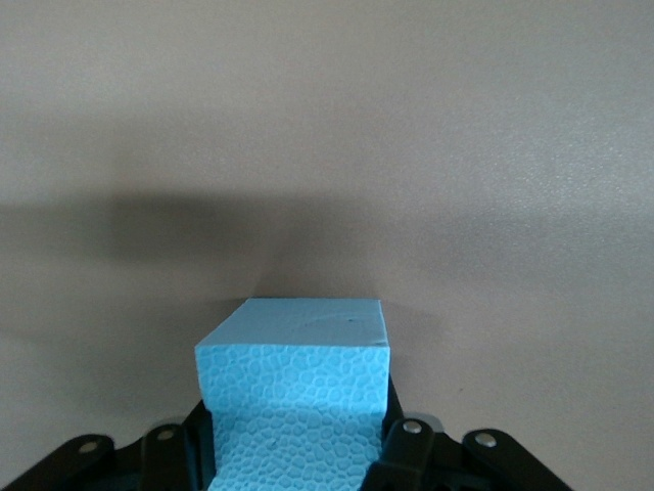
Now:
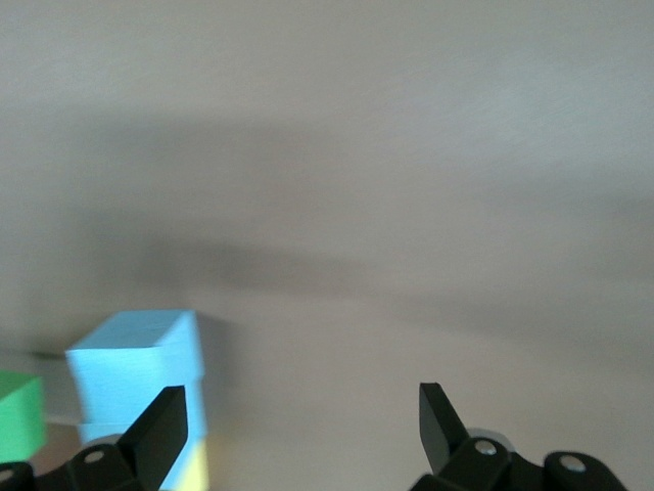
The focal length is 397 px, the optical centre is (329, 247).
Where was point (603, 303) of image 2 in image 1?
out of view
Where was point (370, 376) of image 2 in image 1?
out of view
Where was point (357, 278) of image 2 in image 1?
out of view
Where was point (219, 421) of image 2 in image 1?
out of view
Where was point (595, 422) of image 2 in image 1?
out of view
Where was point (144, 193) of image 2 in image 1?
[362, 299]
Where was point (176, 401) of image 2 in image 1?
on the gripper
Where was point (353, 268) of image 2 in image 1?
out of view
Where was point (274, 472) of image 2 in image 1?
out of view
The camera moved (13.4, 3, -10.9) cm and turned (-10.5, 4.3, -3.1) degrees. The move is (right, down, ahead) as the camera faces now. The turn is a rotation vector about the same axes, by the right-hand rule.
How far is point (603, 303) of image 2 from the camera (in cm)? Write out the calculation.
Match in image 1: out of view, so can't triangulate
Estimated depth ≈ 29.2 cm
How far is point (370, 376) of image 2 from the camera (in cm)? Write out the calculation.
Match in image 1: out of view, so can't triangulate
Estimated depth ≈ 32.1 cm
